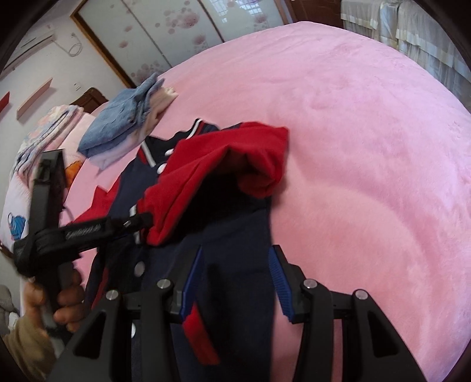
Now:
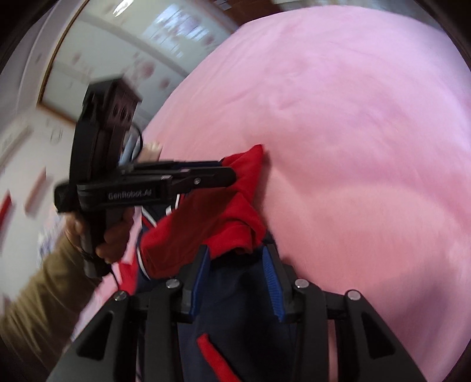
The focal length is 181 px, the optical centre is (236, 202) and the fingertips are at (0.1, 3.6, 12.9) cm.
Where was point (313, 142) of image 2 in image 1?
[330, 144]
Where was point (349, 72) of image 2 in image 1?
[381, 107]
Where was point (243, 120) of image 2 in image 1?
[273, 101]
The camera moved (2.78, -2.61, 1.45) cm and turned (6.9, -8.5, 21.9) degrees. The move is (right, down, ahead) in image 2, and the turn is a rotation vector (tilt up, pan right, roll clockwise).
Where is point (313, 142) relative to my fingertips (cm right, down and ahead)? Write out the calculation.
Match in image 1: (330, 144)
Lens distortion: too large to triangulate
Estimated depth ≈ 14.5 cm
Right of the camera ≈ 6.9 cm
Down from the camera ≈ -5.4 cm
Offset = (right, down, depth) - fingertips = (6.9, -5.4, 14.5) - (0.1, 3.6, 12.9) = (6.8, -9.0, 1.6) cm
Between the fingers? no
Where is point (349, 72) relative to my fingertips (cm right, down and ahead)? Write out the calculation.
Match in image 1: (381, 107)
Lens distortion: too large to triangulate
Estimated depth ≈ 13.1 cm
Right of the camera ≈ 12.7 cm
Down from the camera ≈ -14.6 cm
Offset = (right, down, depth) - fingertips = (12.7, -14.6, 13.1) - (0.1, 3.6, 12.9) = (12.6, -18.2, 0.2) cm
Between the fingers? no
